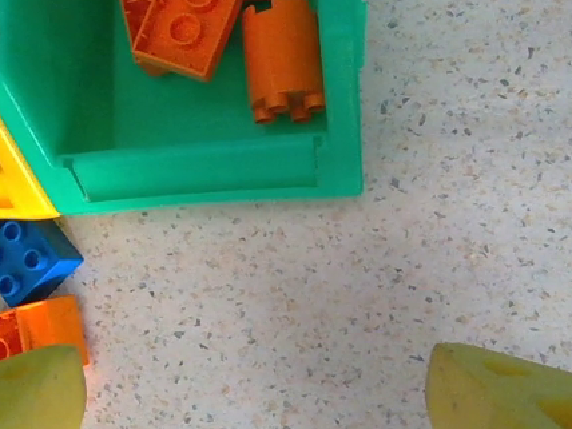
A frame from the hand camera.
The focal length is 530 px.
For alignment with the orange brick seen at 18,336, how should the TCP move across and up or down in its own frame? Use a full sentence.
Aligning the claw with the orange brick seen at 18,336 in the gripper frame takes 0.098 m left and 0.084 m down.
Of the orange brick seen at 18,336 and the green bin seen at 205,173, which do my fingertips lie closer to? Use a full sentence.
Of the orange brick seen at 18,336 and the green bin seen at 205,173, the one with less distance to the fingertips is the green bin.
